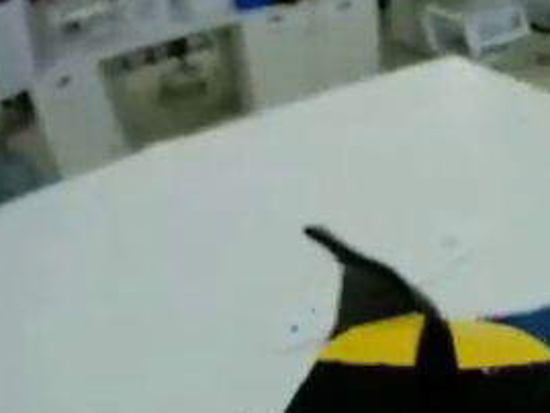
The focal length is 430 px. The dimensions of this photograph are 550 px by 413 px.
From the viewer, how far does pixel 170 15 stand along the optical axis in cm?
210.5

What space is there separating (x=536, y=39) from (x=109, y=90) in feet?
11.780

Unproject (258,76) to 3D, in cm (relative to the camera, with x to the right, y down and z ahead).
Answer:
(-10.8, -68.2, 228.0)

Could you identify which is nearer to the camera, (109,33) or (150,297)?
(150,297)

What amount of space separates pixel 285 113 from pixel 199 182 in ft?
0.927

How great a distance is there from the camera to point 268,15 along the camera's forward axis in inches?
82.80

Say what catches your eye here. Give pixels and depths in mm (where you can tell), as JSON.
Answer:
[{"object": "white counter", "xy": [127, 287], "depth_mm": 597}, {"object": "dark sleeve", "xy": [352, 268]}]

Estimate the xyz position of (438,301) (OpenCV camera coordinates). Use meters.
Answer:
(0.177, 0.111, 0.459)

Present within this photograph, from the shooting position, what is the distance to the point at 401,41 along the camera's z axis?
141.02 inches

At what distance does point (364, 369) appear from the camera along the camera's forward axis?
0.084m

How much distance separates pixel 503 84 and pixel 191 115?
2705 mm

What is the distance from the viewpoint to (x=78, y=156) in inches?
85.94

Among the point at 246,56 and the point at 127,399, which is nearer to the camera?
the point at 127,399

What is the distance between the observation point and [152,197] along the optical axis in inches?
30.64

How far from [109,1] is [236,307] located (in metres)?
5.073

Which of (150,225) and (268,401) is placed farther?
(150,225)

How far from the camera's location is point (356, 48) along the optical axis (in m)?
2.337

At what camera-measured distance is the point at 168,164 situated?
2.831 ft
